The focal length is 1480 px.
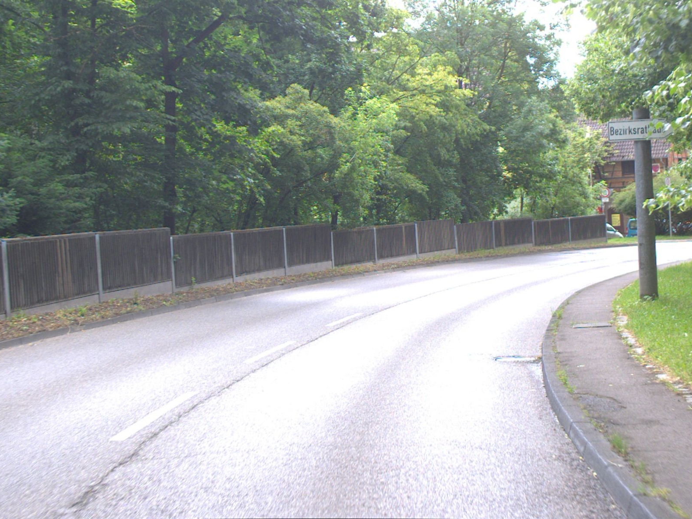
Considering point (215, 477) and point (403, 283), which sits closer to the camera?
point (215, 477)

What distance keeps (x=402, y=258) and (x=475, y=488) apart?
3544 cm

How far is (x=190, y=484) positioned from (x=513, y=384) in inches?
258

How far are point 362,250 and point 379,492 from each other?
3205 centimetres

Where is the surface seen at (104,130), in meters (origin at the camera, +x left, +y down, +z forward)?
(4.50, -2.38, 27.47)

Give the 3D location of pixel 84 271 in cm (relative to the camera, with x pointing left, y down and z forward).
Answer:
(398, 18, 2252)

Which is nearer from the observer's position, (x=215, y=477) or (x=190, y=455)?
(x=215, y=477)

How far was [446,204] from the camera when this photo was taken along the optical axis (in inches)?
2017

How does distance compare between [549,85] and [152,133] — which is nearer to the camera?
[152,133]

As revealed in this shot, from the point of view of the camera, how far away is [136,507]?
812cm

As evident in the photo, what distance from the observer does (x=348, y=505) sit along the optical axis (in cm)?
830

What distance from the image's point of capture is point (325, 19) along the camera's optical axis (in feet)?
113

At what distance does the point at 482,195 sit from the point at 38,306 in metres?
38.0

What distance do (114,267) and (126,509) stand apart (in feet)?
53.2

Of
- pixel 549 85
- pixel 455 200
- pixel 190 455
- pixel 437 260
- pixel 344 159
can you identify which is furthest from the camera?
pixel 549 85

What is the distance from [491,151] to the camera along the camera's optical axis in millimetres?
53928

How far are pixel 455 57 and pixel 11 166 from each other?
102 feet

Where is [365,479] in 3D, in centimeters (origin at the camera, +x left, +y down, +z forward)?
(-12, 133, 902)

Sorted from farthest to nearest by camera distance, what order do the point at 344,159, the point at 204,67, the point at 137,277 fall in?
1. the point at 344,159
2. the point at 204,67
3. the point at 137,277

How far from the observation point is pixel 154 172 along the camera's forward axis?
29.0 m

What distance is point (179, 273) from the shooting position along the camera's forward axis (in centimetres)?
2746

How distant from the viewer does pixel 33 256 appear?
67.2ft

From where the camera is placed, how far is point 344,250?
1542 inches
